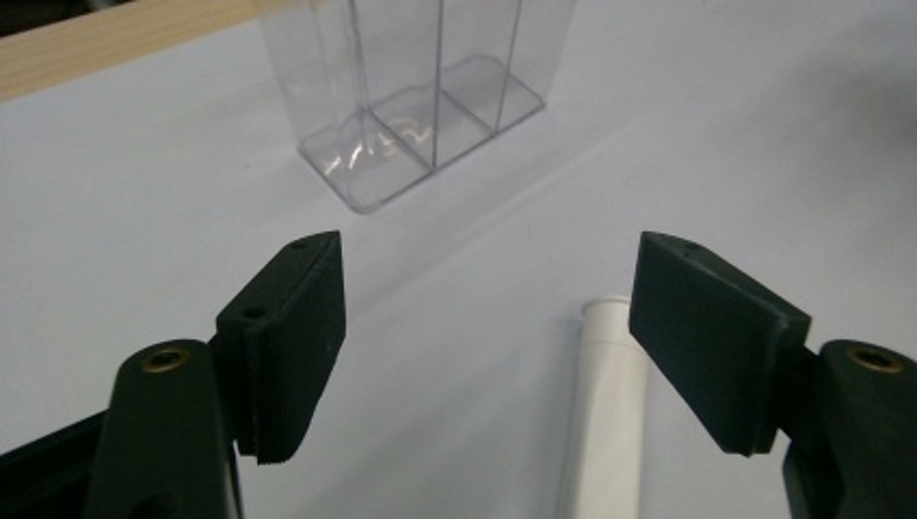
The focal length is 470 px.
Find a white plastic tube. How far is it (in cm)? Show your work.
Position in the image: (606, 429)
Opposite edges: (576, 407), (643, 412)
Apparent size = √((643 − 576)² + (412 − 407)²) = 67 px
Real size ≈ 2.3 cm
Distance = focal length × real size ÷ apparent size = 470 × 2.3 ÷ 67 = 16.1 cm
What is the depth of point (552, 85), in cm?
27.0
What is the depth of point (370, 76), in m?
0.158
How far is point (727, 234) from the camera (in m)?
0.221
